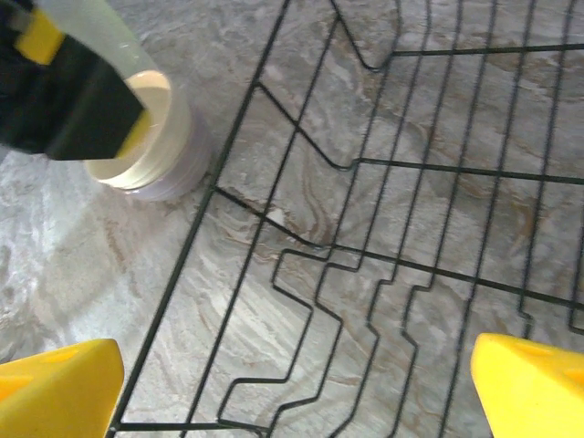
Let me know the depth of the spot at pixel x=528, y=175. Measure in cm.

about 24.9 cm

From this vantage point, how far off is the lilac bowl at x=181, y=169? Measure in cm.

about 32.7 cm

Which of the spot at pixel x=402, y=418 and the spot at pixel x=21, y=367 is the camera farther from?

the spot at pixel x=402, y=418

Estimate the true distance between the lilac bowl at x=181, y=169 and the spot at pixel x=163, y=384. Measure in cm.

about 19.4 cm

Tell me which of the spot at pixel x=25, y=183 and the spot at pixel x=241, y=213 sits nearer to the lens.

the spot at pixel x=241, y=213

I'd like the distance from the camera to the spot at pixel x=163, y=384. Measure in cm.

about 31.4 cm

Tell me the distance between the camera and the spot at pixel x=266, y=232. Measure in cm.

about 32.9 cm

So how far is the spot at pixel x=21, y=367 from the spot at pixel x=241, y=213? Measure in cm.

about 27.7 cm

